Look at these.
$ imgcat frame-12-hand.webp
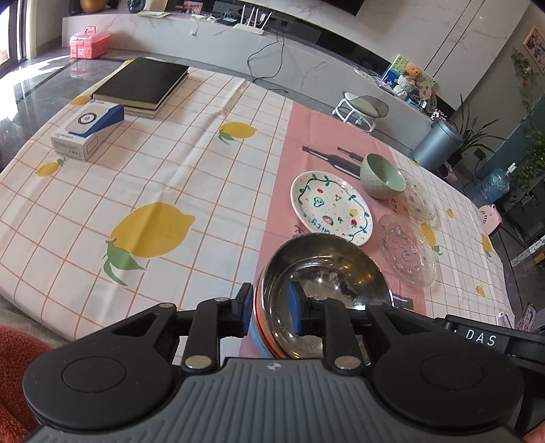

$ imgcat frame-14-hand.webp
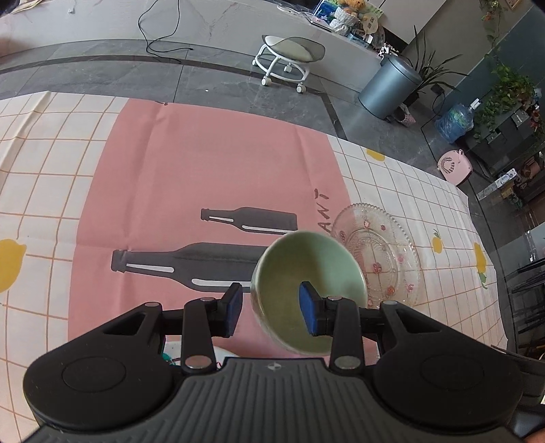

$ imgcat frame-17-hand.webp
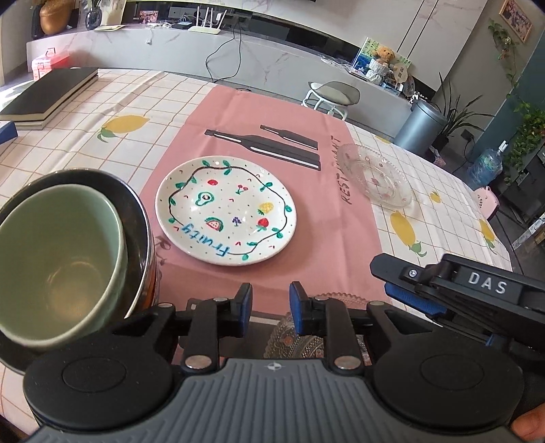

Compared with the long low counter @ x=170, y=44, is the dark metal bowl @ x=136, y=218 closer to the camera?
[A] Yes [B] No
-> [A]
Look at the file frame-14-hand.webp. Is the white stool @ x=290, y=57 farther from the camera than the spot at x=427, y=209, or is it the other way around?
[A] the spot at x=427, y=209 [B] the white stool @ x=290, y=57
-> [B]
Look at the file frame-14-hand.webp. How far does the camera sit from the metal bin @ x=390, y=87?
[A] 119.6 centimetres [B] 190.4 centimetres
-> [A]
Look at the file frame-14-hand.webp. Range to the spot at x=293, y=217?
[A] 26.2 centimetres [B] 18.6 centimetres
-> [A]
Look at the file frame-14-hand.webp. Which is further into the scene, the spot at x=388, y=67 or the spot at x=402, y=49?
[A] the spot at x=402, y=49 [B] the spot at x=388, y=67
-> [A]
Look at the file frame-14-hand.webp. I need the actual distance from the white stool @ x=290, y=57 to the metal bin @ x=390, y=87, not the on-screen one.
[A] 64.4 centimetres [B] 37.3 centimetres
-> [A]
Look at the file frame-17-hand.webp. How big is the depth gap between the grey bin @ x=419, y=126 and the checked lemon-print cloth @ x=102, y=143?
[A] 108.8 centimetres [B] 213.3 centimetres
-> [A]
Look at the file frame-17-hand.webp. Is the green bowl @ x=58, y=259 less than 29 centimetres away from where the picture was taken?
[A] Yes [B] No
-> [A]
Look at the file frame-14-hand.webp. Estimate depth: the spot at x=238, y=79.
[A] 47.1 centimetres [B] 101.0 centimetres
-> [B]
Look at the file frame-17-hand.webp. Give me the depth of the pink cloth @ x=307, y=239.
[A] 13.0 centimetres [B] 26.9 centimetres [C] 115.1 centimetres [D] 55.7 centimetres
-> [B]
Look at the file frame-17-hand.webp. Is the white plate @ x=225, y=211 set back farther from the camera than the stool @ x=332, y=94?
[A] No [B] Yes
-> [A]
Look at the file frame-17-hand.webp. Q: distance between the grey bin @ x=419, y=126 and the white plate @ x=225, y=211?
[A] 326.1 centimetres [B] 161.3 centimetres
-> [B]
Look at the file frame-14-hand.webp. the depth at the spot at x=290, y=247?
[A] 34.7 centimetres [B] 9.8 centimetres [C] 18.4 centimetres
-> [C]
